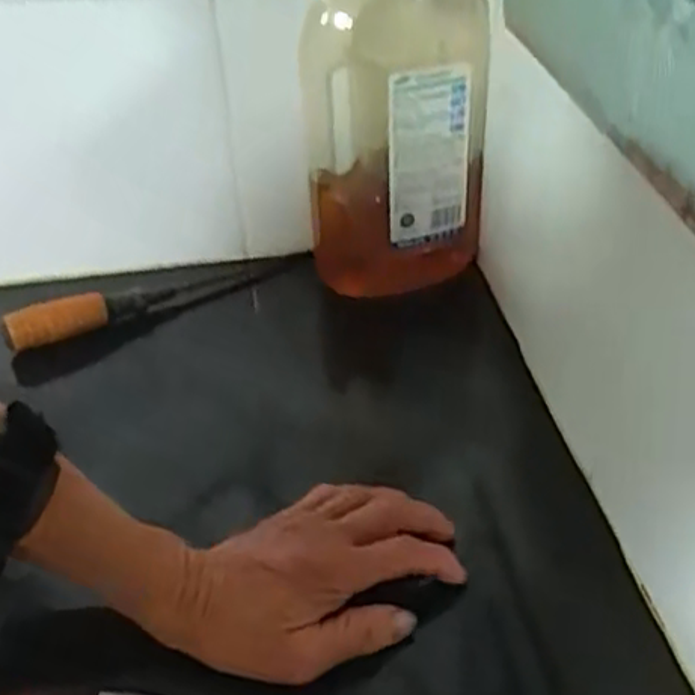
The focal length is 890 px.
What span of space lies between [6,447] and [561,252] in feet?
1.083

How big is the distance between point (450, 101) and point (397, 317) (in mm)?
148

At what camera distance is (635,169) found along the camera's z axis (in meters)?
0.366

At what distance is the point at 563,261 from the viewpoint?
0.535 meters

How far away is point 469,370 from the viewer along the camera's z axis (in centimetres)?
58.7

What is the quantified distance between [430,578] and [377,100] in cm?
31.9

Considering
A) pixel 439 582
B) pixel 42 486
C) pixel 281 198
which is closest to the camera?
pixel 42 486

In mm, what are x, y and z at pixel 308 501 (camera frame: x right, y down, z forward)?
(-19, 77, 444)

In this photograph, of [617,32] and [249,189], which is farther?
[249,189]

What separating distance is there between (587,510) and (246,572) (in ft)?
0.648

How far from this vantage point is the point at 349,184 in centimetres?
58.0

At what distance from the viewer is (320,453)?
0.594 metres

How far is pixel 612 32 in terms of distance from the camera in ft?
1.291

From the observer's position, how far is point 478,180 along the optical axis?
620mm

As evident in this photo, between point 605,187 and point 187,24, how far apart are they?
0.310 m

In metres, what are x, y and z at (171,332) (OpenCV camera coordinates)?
(-0.124, -0.010, 0.636)

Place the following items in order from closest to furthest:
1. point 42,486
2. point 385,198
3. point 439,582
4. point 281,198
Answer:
point 42,486 < point 439,582 < point 385,198 < point 281,198

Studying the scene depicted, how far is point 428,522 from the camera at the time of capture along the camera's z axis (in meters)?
0.434

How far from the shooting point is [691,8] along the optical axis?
0.297 meters

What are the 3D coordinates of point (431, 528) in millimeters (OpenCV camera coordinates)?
(42, 90, 434)

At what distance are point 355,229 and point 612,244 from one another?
0.211 metres

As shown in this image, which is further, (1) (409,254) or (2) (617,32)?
(1) (409,254)

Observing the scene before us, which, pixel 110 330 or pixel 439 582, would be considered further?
pixel 110 330
